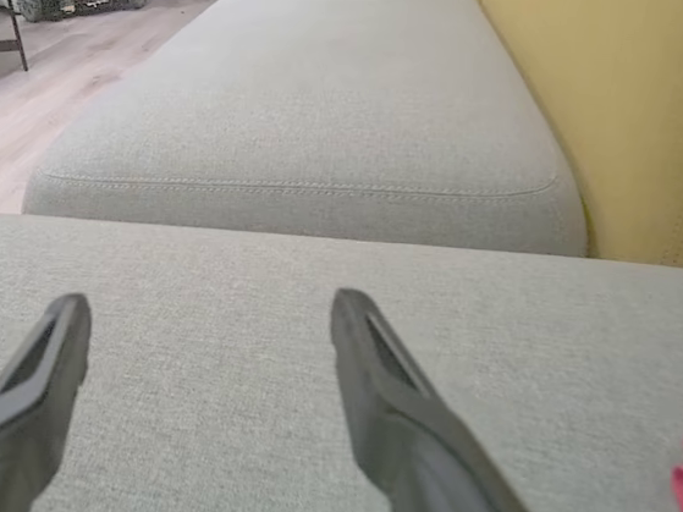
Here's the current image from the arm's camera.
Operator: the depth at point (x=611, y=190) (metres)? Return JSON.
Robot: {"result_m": 0.595}
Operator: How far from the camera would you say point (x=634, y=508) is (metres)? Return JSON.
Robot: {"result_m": 0.237}
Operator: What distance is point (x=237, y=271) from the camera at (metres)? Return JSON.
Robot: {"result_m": 0.364}
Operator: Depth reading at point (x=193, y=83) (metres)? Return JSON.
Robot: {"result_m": 0.717}
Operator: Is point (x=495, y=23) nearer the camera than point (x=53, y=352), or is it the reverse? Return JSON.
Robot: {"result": "point (x=53, y=352)"}
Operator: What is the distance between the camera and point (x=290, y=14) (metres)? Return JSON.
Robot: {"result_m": 1.050}
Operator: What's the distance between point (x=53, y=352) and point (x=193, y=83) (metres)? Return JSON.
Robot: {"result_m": 0.686}
